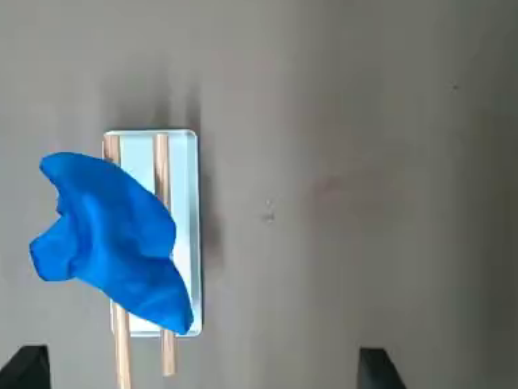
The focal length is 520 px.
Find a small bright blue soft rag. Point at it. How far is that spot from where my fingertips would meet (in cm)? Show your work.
Where the fingertips would meet: at (207, 356), depth ≈ 15.6 cm
Small bright blue soft rag: at (112, 238), depth ≈ 42.5 cm
Forward = object depth − fingertip depth = 42.5 − 15.6 = 26.9 cm
Right of the fingertips ≈ -9.2 cm
Down from the fingertips ≈ -0.8 cm
Total distance = √(forward² + right² + down²) = √(26.9² + (-9.2)² + (-0.8)²) = 28.4 cm
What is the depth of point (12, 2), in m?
0.573
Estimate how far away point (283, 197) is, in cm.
59.9
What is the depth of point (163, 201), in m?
0.493
